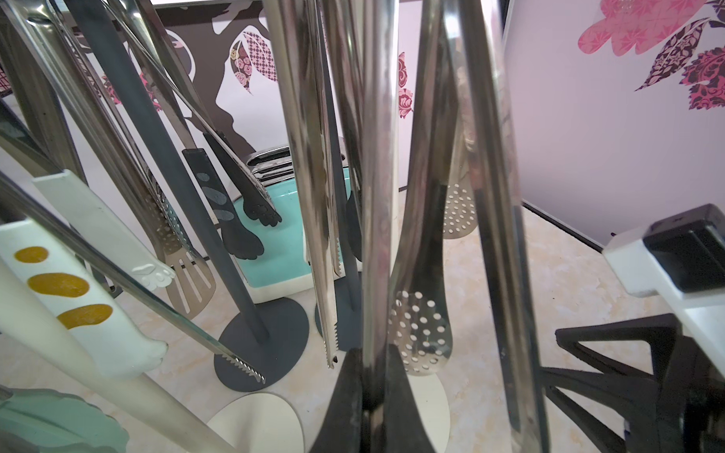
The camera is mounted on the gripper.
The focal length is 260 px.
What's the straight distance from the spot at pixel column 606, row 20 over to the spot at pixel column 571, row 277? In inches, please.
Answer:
approximately 16.5 inches
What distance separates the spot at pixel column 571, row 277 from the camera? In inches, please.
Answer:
approximately 17.3 inches
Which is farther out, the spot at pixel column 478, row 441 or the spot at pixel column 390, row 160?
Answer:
the spot at pixel column 478, row 441
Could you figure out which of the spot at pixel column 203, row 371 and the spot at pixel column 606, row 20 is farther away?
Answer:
the spot at pixel column 606, row 20
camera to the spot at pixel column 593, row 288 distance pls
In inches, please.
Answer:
approximately 16.6 inches
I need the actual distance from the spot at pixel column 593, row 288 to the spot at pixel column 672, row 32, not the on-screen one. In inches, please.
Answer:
approximately 15.0 inches
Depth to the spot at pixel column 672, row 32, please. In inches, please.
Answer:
approximately 14.5 inches
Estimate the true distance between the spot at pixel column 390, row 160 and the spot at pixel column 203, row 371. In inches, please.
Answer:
approximately 17.1 inches
